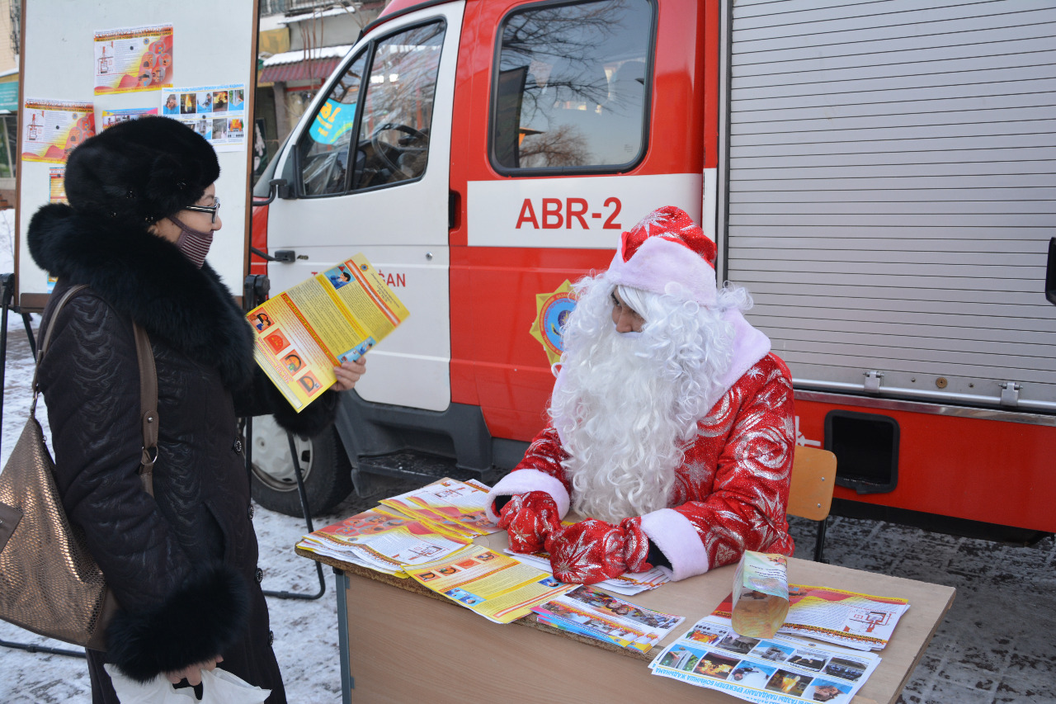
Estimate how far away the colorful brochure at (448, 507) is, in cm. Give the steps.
Edges: (386, 499), (497, 531)
Physical size ≈ 34.4 cm
Size in the image = √((497 - 386)² + (531 - 499)²) = 116 px
Focal length ≈ 780 px
Distance from the camera = focal length × physical size / size in the image = 780 × 34.4 / 116 = 231.3 cm
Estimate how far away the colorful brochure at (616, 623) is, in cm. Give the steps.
Edges: (532, 609), (683, 620)
Physical size ≈ 31.5 cm
Size in the image = √((683 - 532)² + (620 - 609)²) = 151 px
Distance from the camera = focal length × physical size / size in the image = 780 × 31.5 / 151 = 162.7 cm
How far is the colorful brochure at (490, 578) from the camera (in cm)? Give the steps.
Edges: (404, 568), (577, 587)
Physical size ≈ 39.8 cm
Size in the image = √((577 - 404)² + (587 - 568)²) = 174 px
Distance from the camera = focal length × physical size / size in the image = 780 × 39.8 / 174 = 178.4 cm
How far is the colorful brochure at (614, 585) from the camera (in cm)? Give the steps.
Edges: (505, 553), (672, 574)
Physical size ≈ 39.0 cm
Size in the image = √((672 - 505)² + (574 - 553)²) = 168 px
Distance from the camera = focal length × physical size / size in the image = 780 × 39.0 / 168 = 181.1 cm
